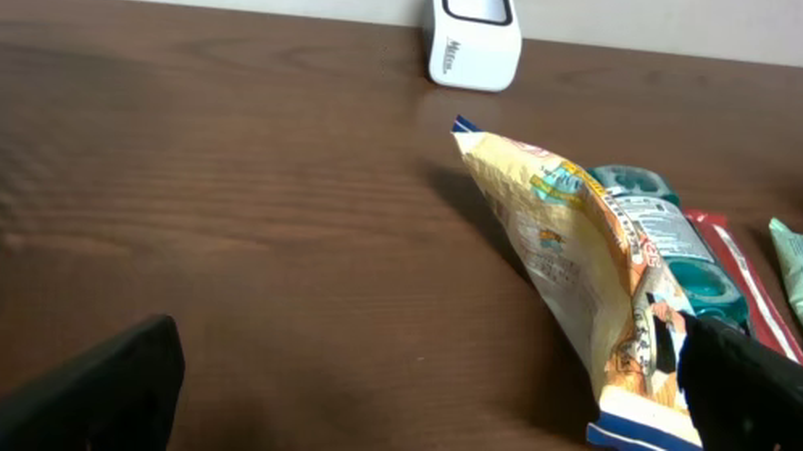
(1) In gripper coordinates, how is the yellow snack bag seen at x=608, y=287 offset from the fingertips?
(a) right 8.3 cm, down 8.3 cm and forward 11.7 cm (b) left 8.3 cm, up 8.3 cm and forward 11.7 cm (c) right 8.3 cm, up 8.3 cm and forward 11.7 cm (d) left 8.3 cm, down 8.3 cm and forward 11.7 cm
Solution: (a)
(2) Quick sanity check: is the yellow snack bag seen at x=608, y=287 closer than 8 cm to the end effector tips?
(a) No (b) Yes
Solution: (a)
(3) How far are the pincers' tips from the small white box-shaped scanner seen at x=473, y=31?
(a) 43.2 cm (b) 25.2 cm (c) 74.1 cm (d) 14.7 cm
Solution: (a)
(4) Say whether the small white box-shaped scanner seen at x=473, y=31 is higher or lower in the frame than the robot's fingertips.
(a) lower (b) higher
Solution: (b)
